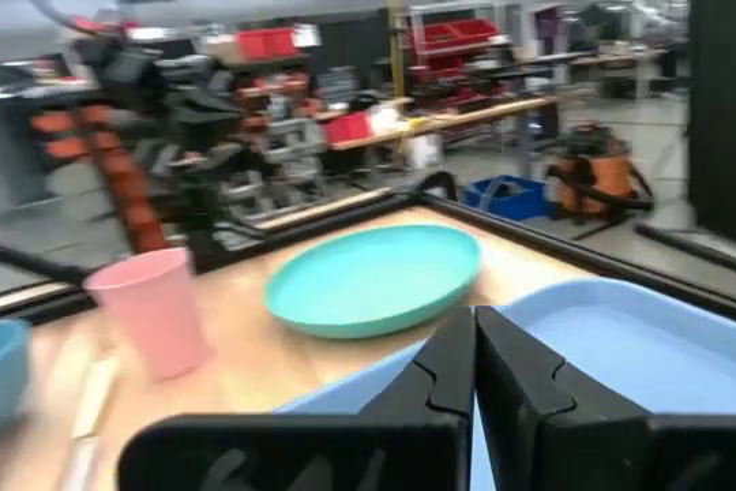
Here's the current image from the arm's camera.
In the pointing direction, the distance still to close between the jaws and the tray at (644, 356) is 18.3 cm.
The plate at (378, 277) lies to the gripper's left.
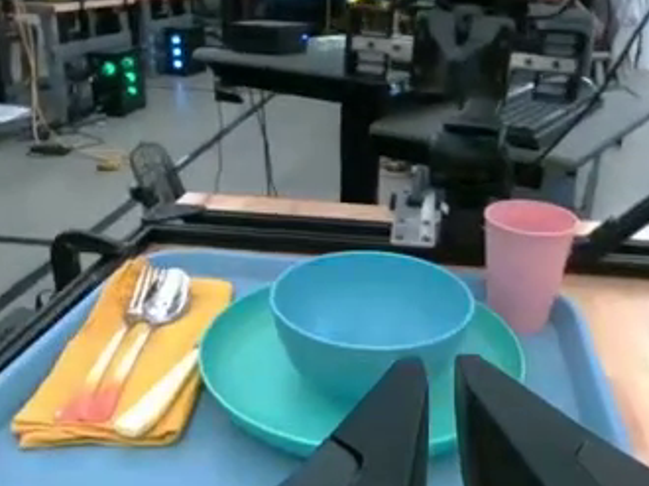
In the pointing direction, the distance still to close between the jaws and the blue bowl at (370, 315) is 37.4 cm.
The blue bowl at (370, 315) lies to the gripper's left.
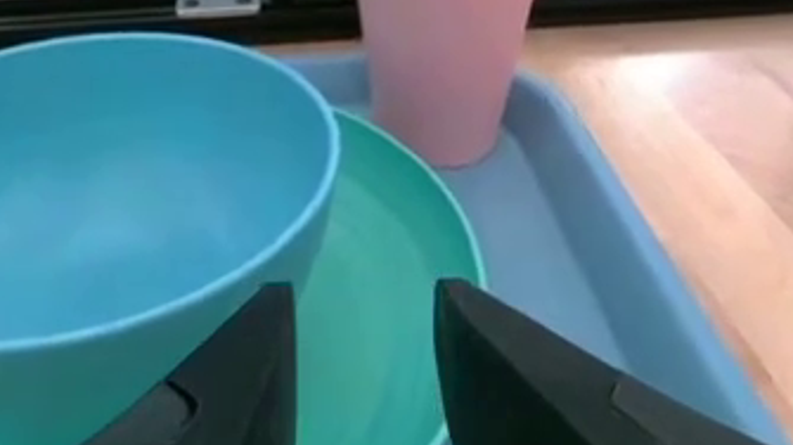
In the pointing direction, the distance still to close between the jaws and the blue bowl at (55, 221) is 15.2 cm.
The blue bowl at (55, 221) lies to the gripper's left.
